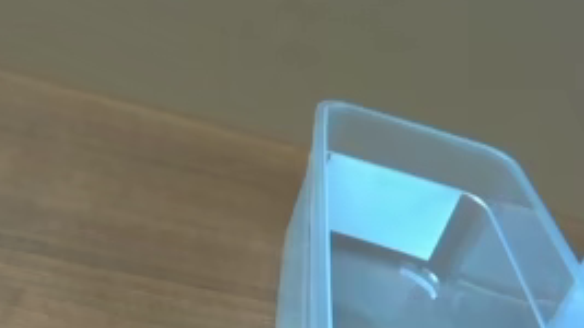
- Compute the depth of the spot at [285, 151] in camera coordinates. (in centimetres) A rough figure will do. Don't use digits.
- sixty-two centimetres
- Camera-to-spot at [38, 280] range, in centimetres? A rough figure will do. Don't use digits.
- thirty-seven centimetres
- Where along the depth axis is the spot at [440, 320], counting from the camera, in centimetres? A rough figure will do. Don't use digits.
- forty-six centimetres
- How much farther from the camera is the spot at [254, 84] than the spot at [412, 143], in centimetres? A rough figure will do. Don't use digits.
- fourteen centimetres
- Let me know whether the spot at [429, 197] is farther from the camera than 20 centimetres.
- yes
- What distance separates the spot at [193, 169] from the camera, in centimetres? A rough figure will do. Don't use digits.
- fifty-four centimetres
